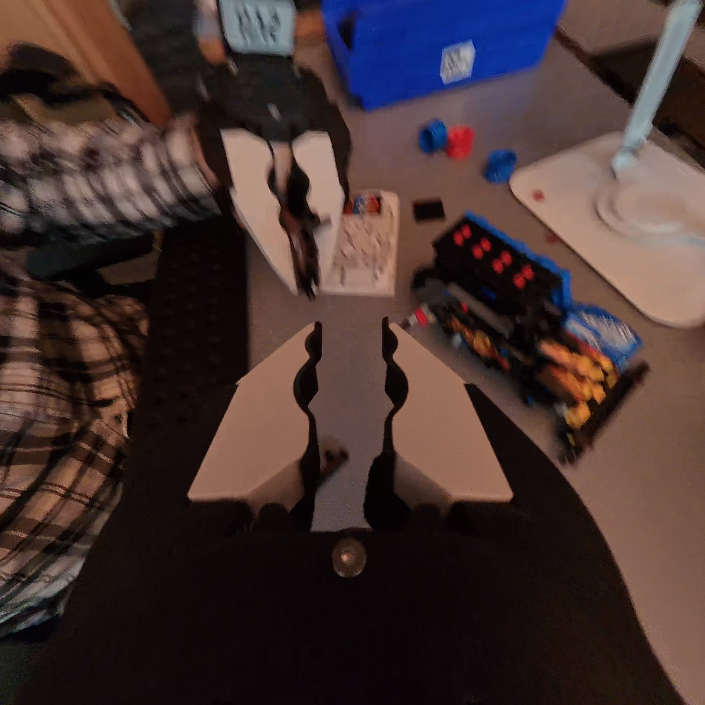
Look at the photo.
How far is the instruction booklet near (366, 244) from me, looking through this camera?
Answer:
Depth: 32.5 centimeters.
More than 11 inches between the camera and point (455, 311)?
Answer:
No
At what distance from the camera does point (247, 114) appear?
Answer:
Its depth is about 17.6 centimeters.
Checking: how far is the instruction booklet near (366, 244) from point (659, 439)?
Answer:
My estimate is 29.6 centimeters.
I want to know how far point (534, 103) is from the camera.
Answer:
It's 39.6 centimeters away.
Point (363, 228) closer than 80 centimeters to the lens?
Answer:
Yes
